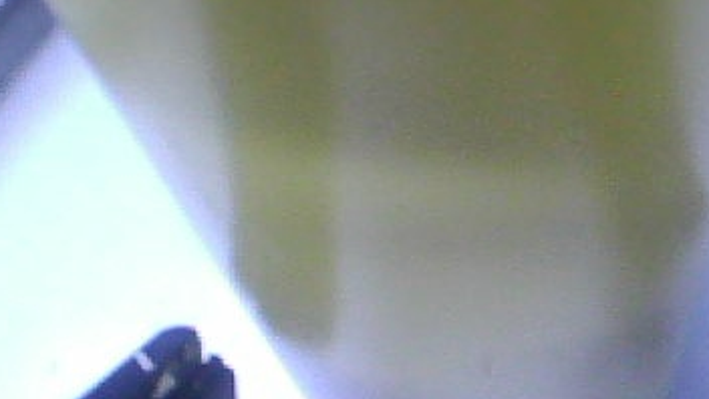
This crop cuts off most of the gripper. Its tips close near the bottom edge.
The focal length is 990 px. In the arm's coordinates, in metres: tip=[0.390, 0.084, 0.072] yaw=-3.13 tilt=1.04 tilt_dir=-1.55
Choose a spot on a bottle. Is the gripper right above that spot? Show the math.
Bottle: pixel (452, 63)
Going straight down, the gripper lands at: (510, 392)
Gap right in the image ≈ -0.002 m
Gap up in the image ≈ -0.007 m, ignoring height (the point only appears above the landing spot because of the viewpoint)
Image right, in the arm's axes = (cos(yaw), sin(yaw)) = (cos(-3.13), sin(-3.13)) = (-1.000, -0.012)
Image up, in the arm's axes = (-sin(yaw), cos(yaw)) = (0.012, -1.000)
Move = gap right · image right + gap up · image up = -0.002 · (-1.000, -0.012) + (-0.007) · (0.012, -1.000) = (0.002, 0.007) m
Target = tip + move = (0.390, 0.084) + (0.002, 0.007) = (0.392, 0.091) m
Distance to move = √(0.002² + 0.007²) = 0.007 m
Lined up (within 0.02 m)? 0.007 < 0.02, so yes
